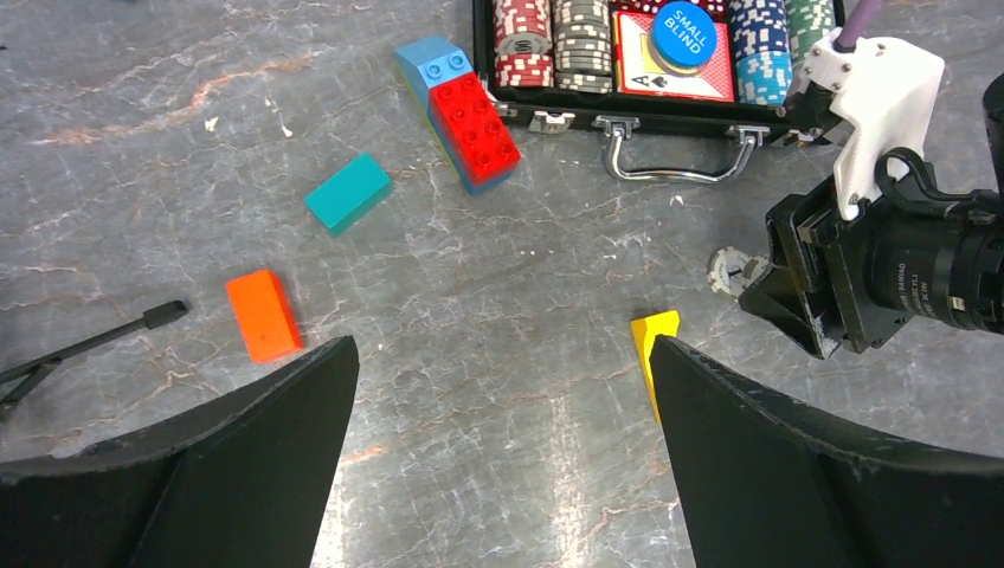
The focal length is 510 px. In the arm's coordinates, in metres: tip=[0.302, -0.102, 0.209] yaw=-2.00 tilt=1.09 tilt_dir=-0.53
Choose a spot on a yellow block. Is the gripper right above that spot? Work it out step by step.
Yellow block: at (667, 320)
Where the gripper would land: (452, 373)
Offset right in the image ≈ 0.144 m
Offset up in the image ≈ 0.035 m
Image right, in the arm's axes = (cos(yaw), sin(yaw)) = (cos(-2.00), sin(-2.00)) = (-0.416, -0.909)
Image up, in the arm's axes = (-sin(yaw), cos(yaw)) = (0.909, -0.416)
Move = offset right × image right + offset up × image up = 0.144 × (-0.416, -0.909) + 0.035 × (0.909, -0.416) = (-0.028, -0.145) m
Goal = tip + move = (0.302, -0.102) + (-0.028, -0.145) = (0.274, -0.247) m
Length of the move = √((-0.028)² + (-0.145)²) = 0.148 m
Lined up (within 0.02 m)? 0.148 ≥ 0.02, so no
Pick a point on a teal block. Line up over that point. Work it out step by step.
Teal block: at (356, 188)
Where the gripper would land: (452, 373)
Offset right in the image ≈ -0.064 m
Offset up in the image ≈ 0.114 m
Image right, in the arm's axes = (cos(yaw), sin(yaw)) = (cos(-2.00), sin(-2.00)) = (-0.416, -0.909)
Image up, in the arm's axes = (-sin(yaw), cos(yaw)) = (0.909, -0.416)
Move = offset right × image right + offset up × image up = -0.064 × (-0.416, -0.909) + 0.114 × (0.909, -0.416) = (0.130, 0.011) m
Goal = tip + move = (0.302, -0.102) + (0.130, 0.011) = (0.432, -0.091) m
Length of the move = √(0.130² + 0.011²) = 0.130 m
Lined up before moving (within 0.02 m)? 0.130 ≥ 0.02, so no
